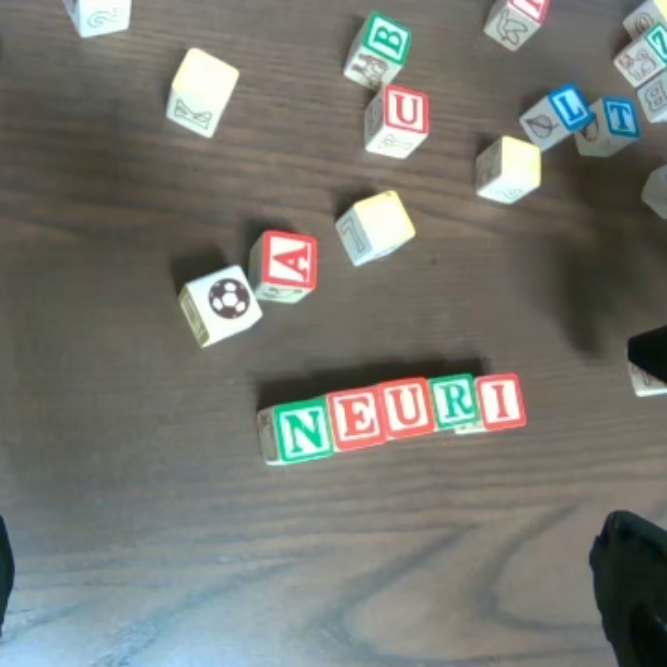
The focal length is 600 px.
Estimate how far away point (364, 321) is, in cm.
36.0
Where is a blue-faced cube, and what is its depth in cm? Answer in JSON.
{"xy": [612, 132], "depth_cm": 42.4}
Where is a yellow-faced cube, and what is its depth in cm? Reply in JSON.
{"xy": [508, 160], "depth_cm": 38.5}
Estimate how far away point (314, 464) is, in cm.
33.1
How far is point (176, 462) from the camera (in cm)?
30.7
